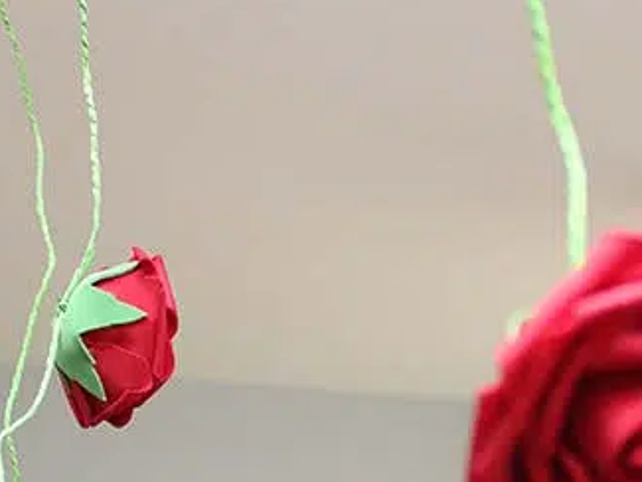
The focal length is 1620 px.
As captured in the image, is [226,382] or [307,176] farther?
[226,382]

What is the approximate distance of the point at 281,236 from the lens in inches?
115

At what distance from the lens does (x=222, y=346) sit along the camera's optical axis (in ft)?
12.4

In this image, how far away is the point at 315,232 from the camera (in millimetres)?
2894

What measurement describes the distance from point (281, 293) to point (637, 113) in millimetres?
1130

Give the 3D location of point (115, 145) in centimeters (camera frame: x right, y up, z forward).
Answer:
(-31, 14, 242)

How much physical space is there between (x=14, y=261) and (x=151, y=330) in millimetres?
2285

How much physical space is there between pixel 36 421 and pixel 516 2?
7.32 feet

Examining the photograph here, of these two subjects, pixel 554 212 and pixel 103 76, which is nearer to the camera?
pixel 103 76

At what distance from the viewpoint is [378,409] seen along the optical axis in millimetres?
4365

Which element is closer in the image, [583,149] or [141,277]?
[141,277]

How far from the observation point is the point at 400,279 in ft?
10.6

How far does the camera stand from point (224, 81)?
219cm

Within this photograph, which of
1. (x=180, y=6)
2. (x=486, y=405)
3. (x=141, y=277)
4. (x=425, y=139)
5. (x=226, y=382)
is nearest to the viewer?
(x=486, y=405)

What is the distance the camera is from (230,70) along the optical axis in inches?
84.9

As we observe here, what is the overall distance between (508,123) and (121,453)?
1.90 meters

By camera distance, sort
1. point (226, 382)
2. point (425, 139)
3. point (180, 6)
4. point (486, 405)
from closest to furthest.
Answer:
1. point (486, 405)
2. point (180, 6)
3. point (425, 139)
4. point (226, 382)

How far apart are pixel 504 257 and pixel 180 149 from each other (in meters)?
0.86

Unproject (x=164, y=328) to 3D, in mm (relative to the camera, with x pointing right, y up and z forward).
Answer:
(-76, -43, 790)

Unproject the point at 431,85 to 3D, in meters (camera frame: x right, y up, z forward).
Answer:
(0.15, 0.21, 2.23)

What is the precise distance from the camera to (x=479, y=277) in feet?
10.6

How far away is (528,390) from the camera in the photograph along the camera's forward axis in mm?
345

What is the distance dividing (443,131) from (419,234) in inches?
21.2
